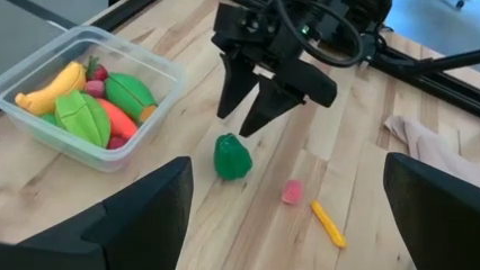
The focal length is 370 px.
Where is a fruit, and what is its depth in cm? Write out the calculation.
Pixel: (81, 115)
Endpoints: (57, 102), (109, 128)
Size in the image = √((109 − 57)² + (128 − 102)²) = 58 px
True size ≈ 6.1 cm
Depth = focal length × true size ÷ size in the image = 370 × 6.1 ÷ 58 = 38.9 cm
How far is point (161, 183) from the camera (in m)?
0.08
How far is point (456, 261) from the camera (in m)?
0.07
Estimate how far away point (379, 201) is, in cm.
51.7
